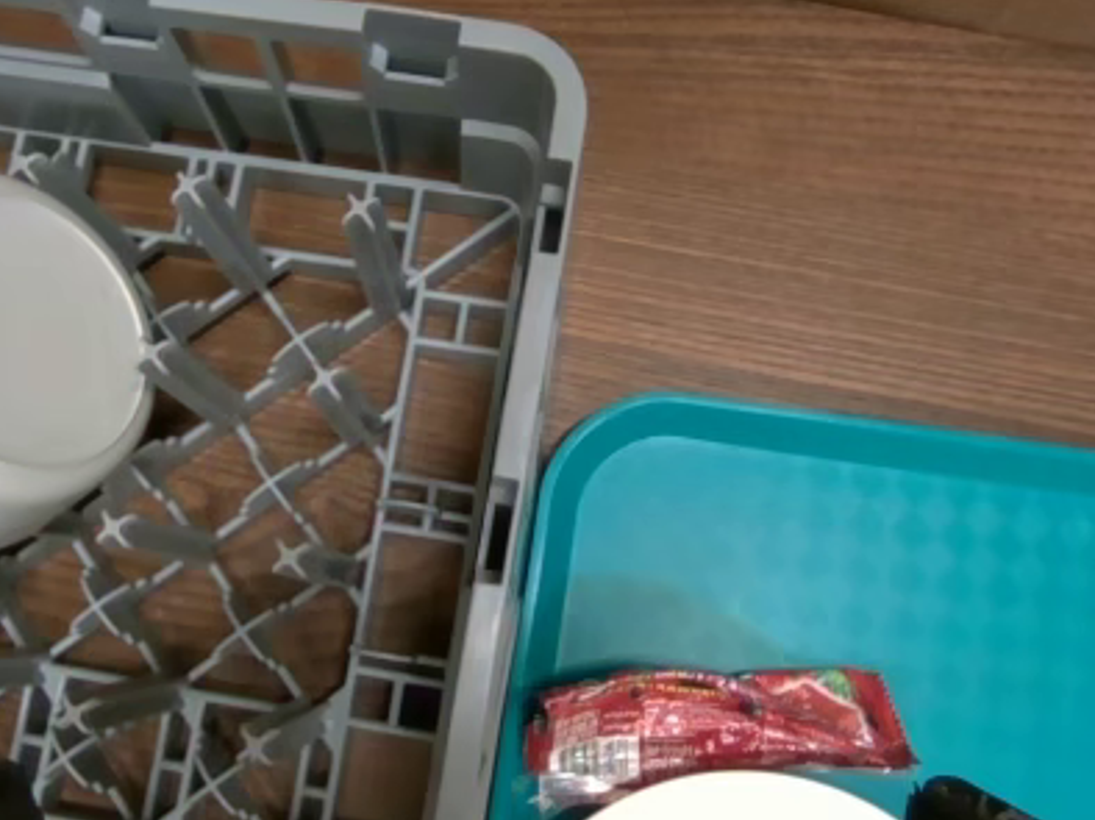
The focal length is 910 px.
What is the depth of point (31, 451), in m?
0.254
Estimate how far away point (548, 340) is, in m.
0.253
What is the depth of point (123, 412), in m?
0.282
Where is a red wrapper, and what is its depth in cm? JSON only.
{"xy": [629, 729], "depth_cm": 31.5}
